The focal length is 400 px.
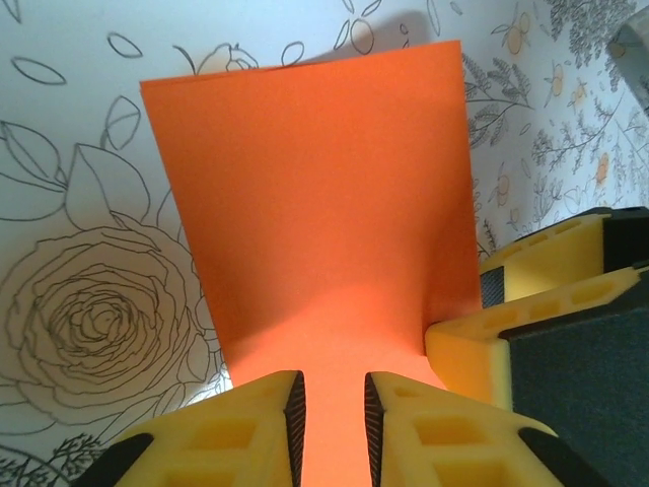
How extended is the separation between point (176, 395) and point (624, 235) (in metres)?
0.156

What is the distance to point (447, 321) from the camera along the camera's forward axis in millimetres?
129

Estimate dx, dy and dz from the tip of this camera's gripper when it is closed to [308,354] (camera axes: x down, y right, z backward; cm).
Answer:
(-0.2, -0.7, -2.1)

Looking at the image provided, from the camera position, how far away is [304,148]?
0.104 meters

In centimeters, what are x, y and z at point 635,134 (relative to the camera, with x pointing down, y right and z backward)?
(-8.1, 22.6, -28.7)

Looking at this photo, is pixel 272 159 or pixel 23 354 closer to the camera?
pixel 23 354

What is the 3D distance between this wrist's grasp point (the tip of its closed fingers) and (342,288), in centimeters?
3.2

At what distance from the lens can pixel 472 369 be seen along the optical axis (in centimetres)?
10.9

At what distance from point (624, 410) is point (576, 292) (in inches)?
1.13

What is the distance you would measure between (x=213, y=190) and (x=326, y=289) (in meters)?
0.043

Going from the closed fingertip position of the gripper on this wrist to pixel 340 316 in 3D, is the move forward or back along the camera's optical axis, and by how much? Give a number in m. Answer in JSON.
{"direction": "forward", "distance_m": 0.025}

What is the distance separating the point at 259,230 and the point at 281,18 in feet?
0.172

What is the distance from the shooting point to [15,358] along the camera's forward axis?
73 mm

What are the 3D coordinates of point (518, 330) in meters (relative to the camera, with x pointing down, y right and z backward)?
(0.022, 0.048, -0.099)

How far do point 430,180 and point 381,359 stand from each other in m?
0.061

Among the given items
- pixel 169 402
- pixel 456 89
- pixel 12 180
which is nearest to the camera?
pixel 12 180

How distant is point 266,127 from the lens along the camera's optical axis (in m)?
0.097

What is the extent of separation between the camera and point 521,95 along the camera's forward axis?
0.175m

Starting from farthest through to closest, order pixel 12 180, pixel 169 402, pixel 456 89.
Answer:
pixel 456 89 > pixel 169 402 > pixel 12 180

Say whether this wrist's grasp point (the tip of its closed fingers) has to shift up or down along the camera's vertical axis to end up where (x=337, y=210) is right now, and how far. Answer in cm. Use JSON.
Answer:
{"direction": "up", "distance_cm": 4.4}

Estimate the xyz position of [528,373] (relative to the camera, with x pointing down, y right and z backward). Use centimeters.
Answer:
(3.2, 4.9, -9.6)

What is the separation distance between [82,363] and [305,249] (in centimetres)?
5.7

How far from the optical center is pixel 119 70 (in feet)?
0.249

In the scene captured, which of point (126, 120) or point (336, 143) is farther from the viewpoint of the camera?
point (336, 143)

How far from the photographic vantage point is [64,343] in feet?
0.253

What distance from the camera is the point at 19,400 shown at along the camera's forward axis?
7.4 centimetres

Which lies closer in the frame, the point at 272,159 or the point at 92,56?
the point at 92,56
